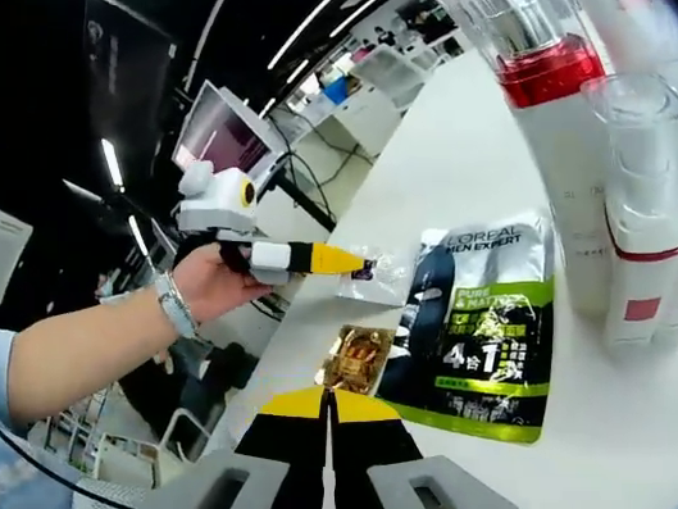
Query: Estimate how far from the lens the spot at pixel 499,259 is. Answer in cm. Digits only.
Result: 16.7
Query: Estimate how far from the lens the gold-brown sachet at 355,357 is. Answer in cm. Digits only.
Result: 21.4
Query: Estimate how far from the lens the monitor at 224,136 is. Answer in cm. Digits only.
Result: 54.1
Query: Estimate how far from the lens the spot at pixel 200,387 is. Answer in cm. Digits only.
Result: 97.8
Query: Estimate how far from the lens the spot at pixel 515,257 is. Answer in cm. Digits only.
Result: 15.7
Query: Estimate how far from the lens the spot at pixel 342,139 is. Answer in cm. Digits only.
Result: 322.5
